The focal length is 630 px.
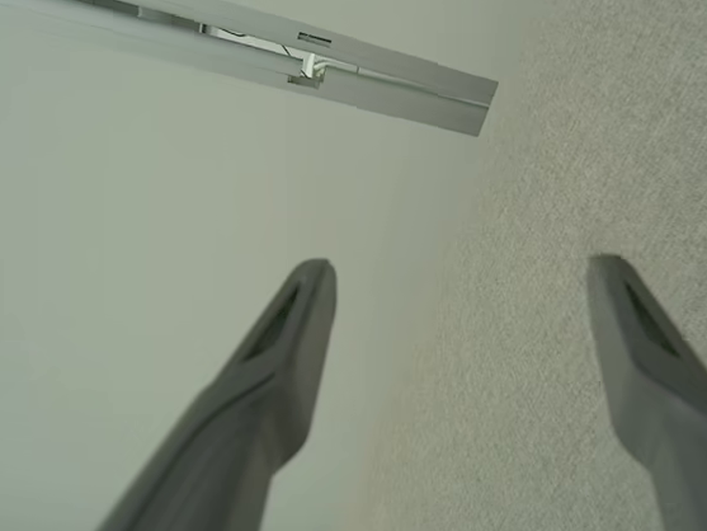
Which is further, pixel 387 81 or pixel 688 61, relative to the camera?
pixel 387 81

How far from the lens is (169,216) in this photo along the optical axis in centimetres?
84.1

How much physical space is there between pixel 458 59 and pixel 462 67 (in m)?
0.012

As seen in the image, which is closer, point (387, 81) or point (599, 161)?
point (599, 161)

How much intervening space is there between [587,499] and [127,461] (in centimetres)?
103.7

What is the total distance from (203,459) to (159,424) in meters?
1.063

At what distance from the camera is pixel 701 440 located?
0.070 m

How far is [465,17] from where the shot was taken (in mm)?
681

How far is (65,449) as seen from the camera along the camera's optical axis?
110.1 cm

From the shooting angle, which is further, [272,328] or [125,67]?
[125,67]

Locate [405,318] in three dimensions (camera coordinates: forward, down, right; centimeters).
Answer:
(94.2, 7.9, 7.9)

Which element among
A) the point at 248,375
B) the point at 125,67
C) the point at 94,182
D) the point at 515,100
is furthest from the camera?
the point at 94,182

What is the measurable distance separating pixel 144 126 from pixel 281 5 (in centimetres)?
22.1

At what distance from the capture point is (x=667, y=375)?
3.07 inches

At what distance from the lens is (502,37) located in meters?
0.691

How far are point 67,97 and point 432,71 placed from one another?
1.370 feet

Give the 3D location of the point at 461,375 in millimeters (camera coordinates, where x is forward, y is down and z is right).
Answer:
(365, 64, 63)

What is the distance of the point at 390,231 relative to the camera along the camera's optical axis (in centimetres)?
85.5

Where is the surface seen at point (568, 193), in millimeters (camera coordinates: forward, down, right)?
(272, -32, 97)

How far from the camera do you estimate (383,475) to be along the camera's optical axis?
0.504m

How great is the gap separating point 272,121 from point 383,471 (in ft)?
1.436

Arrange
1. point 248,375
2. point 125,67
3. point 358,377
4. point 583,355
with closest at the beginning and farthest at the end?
point 248,375 → point 583,355 → point 125,67 → point 358,377

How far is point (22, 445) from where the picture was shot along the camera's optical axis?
1.092m
